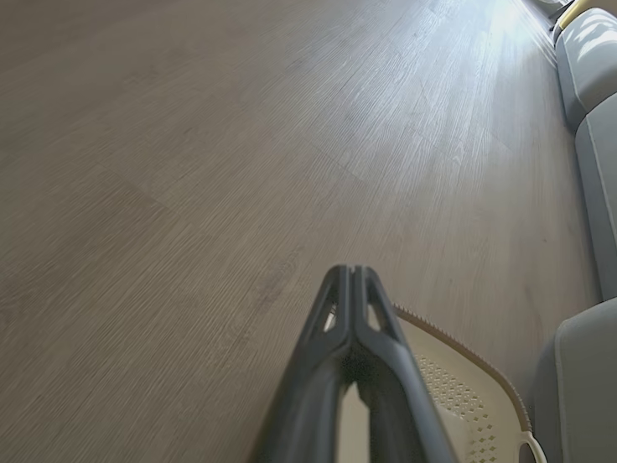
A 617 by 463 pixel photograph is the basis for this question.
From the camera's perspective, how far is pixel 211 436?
472mm

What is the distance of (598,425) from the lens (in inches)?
19.55

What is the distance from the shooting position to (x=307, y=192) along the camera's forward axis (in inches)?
29.72

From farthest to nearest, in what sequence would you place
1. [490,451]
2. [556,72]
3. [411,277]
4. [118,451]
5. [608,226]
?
[556,72]
[608,226]
[411,277]
[490,451]
[118,451]

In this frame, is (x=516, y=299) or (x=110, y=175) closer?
(x=110, y=175)

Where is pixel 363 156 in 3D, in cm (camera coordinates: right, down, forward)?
(12.0, -16.5, 89.5)

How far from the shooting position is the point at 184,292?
21.81 inches

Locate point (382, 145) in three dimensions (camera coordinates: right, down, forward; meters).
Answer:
(0.174, -0.203, 0.953)

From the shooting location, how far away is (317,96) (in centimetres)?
94.6

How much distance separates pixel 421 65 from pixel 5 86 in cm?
112.5

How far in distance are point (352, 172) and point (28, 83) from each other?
54.8 centimetres

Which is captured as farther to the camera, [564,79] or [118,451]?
[564,79]

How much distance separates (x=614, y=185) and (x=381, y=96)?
2.521ft

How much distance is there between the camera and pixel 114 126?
0.659m

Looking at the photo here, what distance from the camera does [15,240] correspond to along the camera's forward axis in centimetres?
50.8

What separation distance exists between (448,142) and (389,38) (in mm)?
470

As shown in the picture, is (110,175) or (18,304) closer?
(18,304)

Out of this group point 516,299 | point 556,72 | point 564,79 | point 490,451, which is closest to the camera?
point 490,451

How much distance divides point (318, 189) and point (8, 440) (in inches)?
21.41

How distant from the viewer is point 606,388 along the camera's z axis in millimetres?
513

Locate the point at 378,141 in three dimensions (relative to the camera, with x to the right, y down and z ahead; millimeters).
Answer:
(165, -214, 959)

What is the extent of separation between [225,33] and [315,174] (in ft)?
1.321

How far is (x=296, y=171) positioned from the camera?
77.7cm
